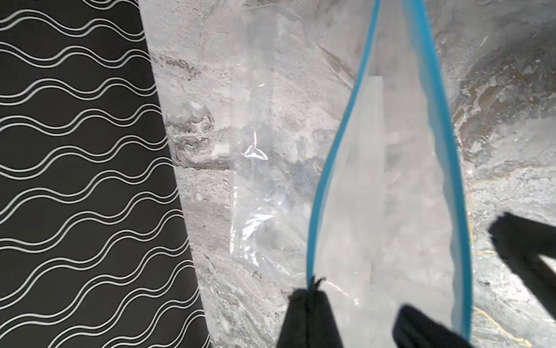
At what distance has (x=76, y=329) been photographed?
1.428ft

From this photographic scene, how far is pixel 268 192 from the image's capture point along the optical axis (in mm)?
347

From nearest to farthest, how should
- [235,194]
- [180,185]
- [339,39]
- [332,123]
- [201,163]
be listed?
1. [339,39]
2. [332,123]
3. [235,194]
4. [201,163]
5. [180,185]

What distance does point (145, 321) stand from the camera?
0.497 m

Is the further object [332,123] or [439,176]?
[332,123]

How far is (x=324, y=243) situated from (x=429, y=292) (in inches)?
4.04

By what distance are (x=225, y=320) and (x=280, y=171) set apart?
242mm

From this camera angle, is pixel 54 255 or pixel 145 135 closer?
pixel 54 255

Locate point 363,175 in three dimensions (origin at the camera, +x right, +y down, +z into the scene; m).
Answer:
(0.077, 0.000, 0.266)

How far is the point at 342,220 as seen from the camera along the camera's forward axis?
0.292 m

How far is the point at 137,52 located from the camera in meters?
0.494

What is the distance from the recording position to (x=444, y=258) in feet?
0.781

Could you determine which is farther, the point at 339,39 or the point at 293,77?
the point at 293,77

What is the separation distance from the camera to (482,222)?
21.3 cm

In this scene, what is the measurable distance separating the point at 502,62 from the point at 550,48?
0.025 metres

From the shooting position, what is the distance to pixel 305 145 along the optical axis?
30.0 centimetres

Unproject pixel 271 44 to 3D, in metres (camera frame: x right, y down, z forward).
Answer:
(-0.006, -0.121, 0.296)

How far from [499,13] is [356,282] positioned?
0.240m

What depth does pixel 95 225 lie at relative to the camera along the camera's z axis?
1.478 feet

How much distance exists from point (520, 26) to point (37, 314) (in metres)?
0.541

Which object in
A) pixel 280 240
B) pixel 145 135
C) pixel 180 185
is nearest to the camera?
pixel 280 240

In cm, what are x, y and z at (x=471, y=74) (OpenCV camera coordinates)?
(13.4, -6.4, 19.2)

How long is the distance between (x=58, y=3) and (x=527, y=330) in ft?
1.983
